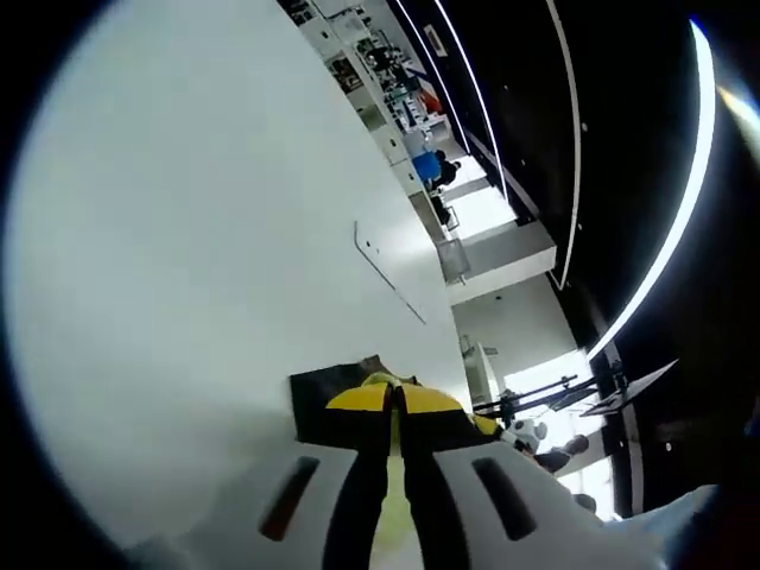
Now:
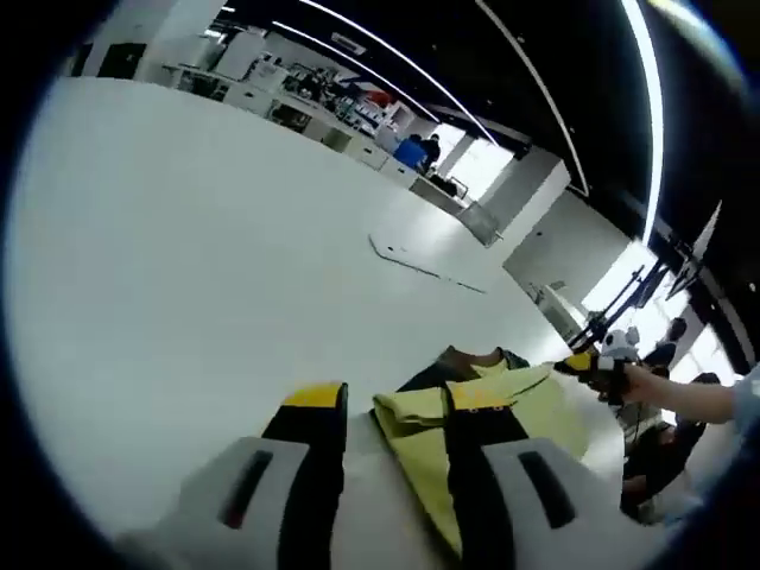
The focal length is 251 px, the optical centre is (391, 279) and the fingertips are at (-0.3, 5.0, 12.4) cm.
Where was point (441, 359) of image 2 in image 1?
[365, 363]
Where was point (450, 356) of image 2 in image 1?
[374, 364]
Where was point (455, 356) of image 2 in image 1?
[378, 366]
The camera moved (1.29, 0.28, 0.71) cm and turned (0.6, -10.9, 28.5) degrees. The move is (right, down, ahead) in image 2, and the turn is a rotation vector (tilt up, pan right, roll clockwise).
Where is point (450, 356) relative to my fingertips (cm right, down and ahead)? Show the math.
Same point in image 1: (374, 364)
Lens distortion: too large to triangulate
Estimated depth: about 23.6 cm
Right of the camera: about 5.8 cm
Down from the camera: about 7.7 cm
Offset = (right, down, depth) - fingertips = (5.8, 7.7, 23.6) - (-0.3, 5.0, 12.4) = (6.1, 2.7, 11.2) cm
If I closed now, would that point be between the fingertips? no
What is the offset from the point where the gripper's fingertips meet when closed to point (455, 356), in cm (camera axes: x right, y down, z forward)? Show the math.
Same point in image 1: (378, 366)
Lens distortion: too large to triangulate
Estimated depth: about 24.2 cm
Right of the camera: about 6.5 cm
Down from the camera: about 7.9 cm
Offset = (right, down, depth) - fingertips = (6.5, 7.9, 24.2) - (-0.3, 5.0, 12.4) = (6.8, 2.9, 11.8) cm
If I closed now, would that point be between the fingertips? no
